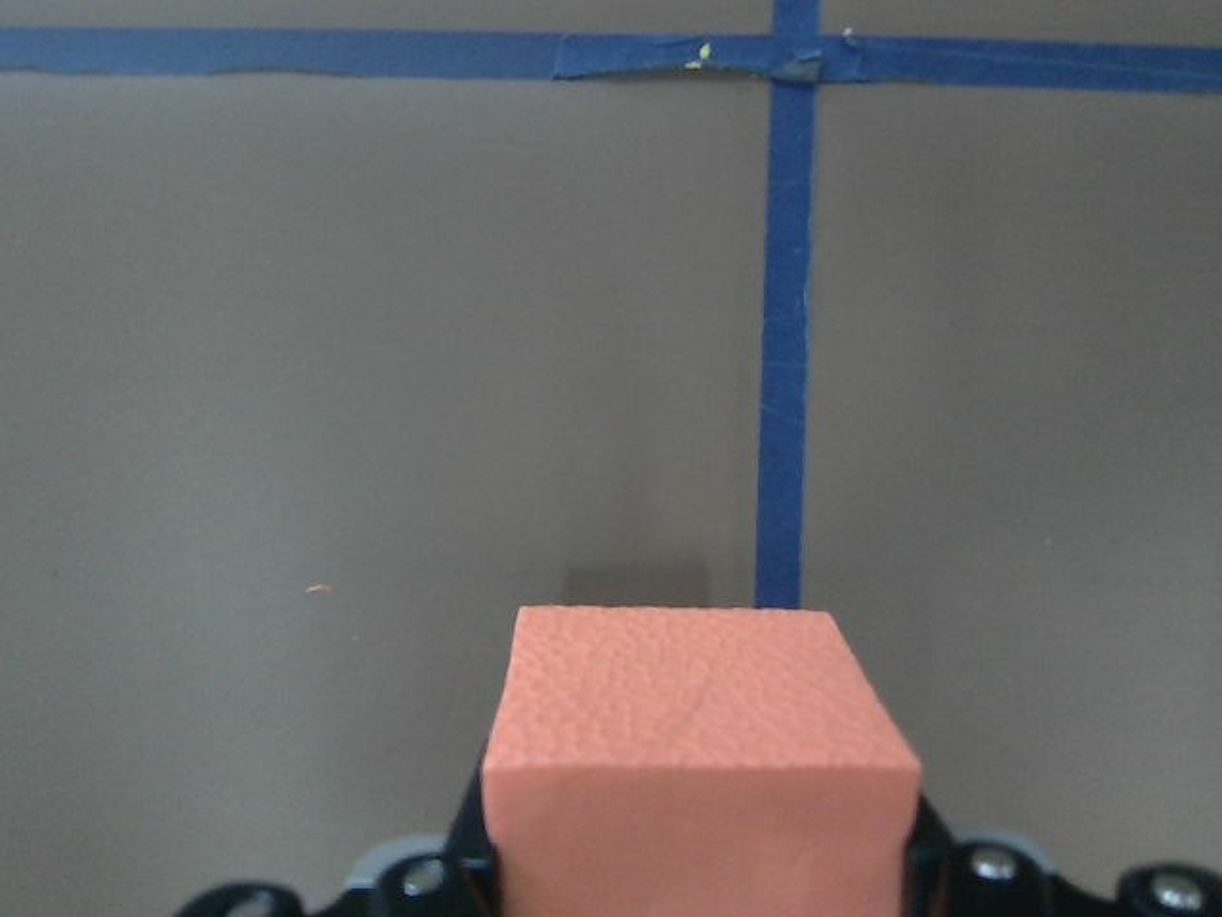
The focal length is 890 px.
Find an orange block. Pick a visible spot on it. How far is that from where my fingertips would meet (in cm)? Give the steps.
Where the fingertips would meet: pixel (681, 781), depth ~ 16.0 cm
Orange block: pixel (694, 763), depth ~ 11.9 cm
Ahead = object depth - fingertip depth = 11.9 - 16.0 = -4.1 cm
Right of the fingertips ~ -0.1 cm
Down from the fingertips ~ -1.7 cm
Straight-line distance = sqrt(ahead**2 + right**2 + down**2) = sqrt((-4.1)**2 + (-0.1)**2 + (-1.7)**2) = 4.4 cm
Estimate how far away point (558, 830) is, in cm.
11.9
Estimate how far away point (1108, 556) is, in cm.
18.8
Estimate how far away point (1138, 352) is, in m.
0.186
